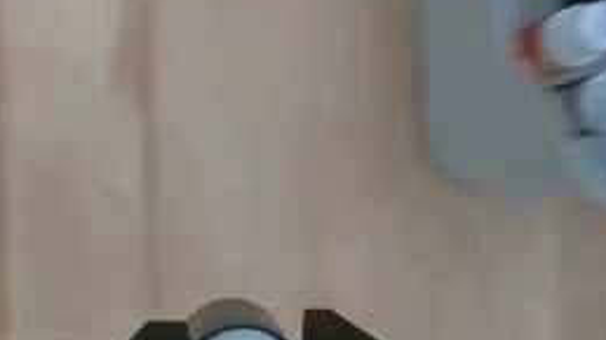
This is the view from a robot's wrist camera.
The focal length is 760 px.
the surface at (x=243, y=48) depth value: 25 centimetres.
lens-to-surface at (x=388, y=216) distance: 26 centimetres.
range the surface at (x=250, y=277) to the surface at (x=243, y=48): 7 centimetres.
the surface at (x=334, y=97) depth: 26 centimetres.
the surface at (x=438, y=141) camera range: 26 centimetres.
